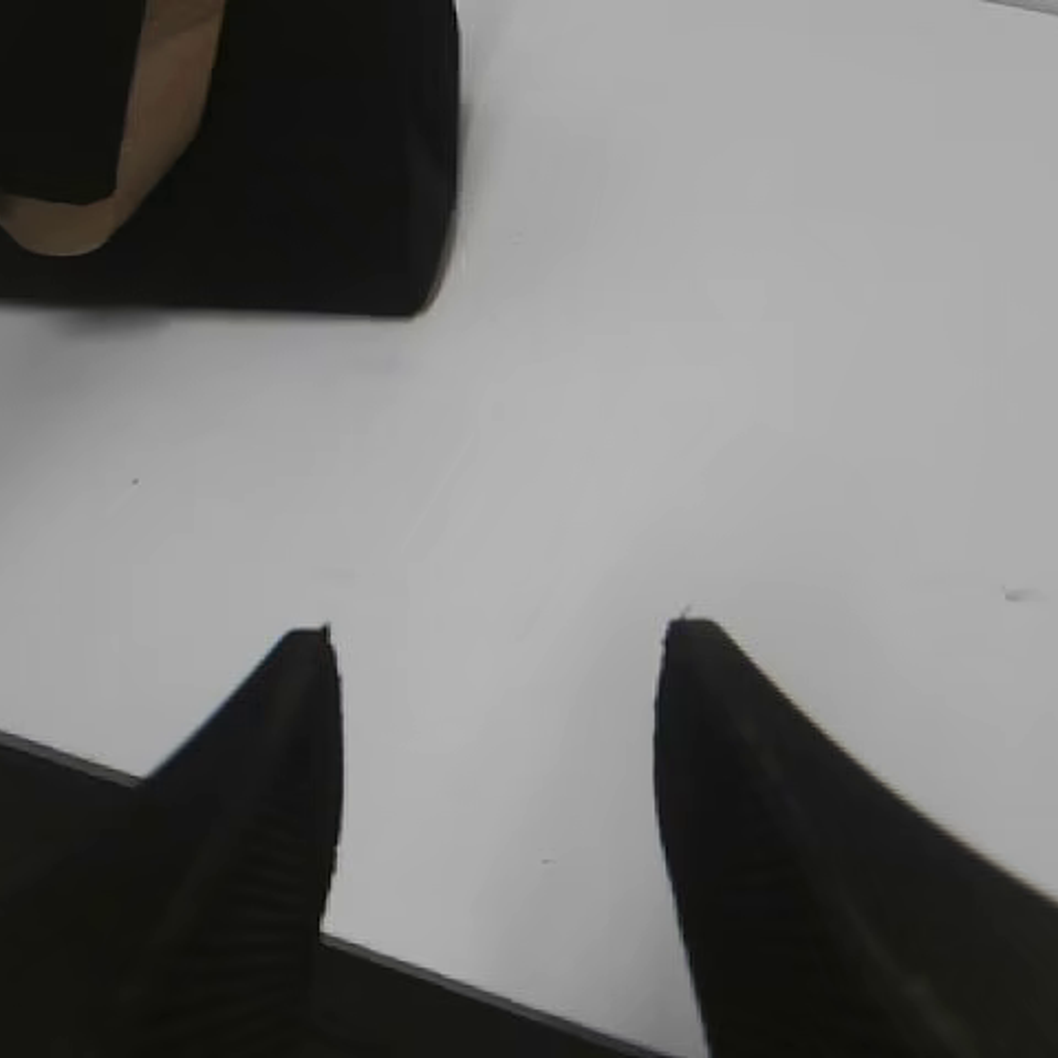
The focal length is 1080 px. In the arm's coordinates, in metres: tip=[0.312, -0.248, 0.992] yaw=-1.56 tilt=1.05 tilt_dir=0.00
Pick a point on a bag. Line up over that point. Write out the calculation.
Bag: pixel (82, 153)
Spot straight below the gripper: (483, 1043)
Gap right in the image ~ -0.146 m
Gap up in the image ~ 0.286 m
Image right, in the arm's axes = (cos(yaw), sin(yaw)) = (cos(-1.56), sin(-1.56)) = (0.011, -1.000)
Image up, in the arm's axes = (-sin(yaw), cos(yaw)) = (1.000, 0.011)
Move = gap right * image right + gap up * image up = -0.146 * (0.011, -1.000) + 0.286 * (1.000, 0.011) = (0.284, 0.149) m
Goal = tip + move = (0.312, -0.248) + (0.284, 0.149) = (0.596, -0.099) m
Distance to move = sqrt(0.284**2 + 0.149**2) = 0.321 m
Lined up before the move (within 0.02 m)? 0.321 >= 0.02, so no
